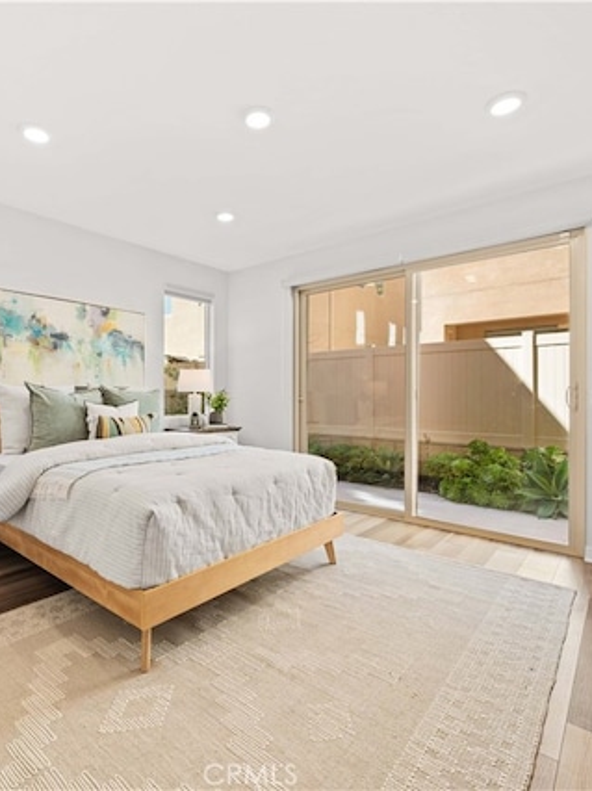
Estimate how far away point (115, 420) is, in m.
3.334
